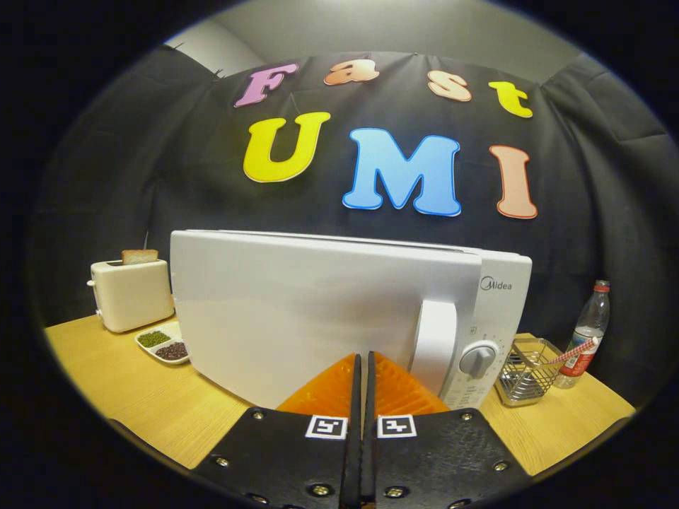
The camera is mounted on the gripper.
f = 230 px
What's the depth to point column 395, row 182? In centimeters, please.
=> Point column 395, row 182 sits about 60.5 cm away.
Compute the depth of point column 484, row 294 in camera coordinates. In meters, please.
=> Close to 0.156 m.
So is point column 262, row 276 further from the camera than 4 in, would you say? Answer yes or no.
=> Yes.
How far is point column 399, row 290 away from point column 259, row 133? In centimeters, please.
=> About 85.6 cm apart.
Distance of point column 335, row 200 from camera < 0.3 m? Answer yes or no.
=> No.
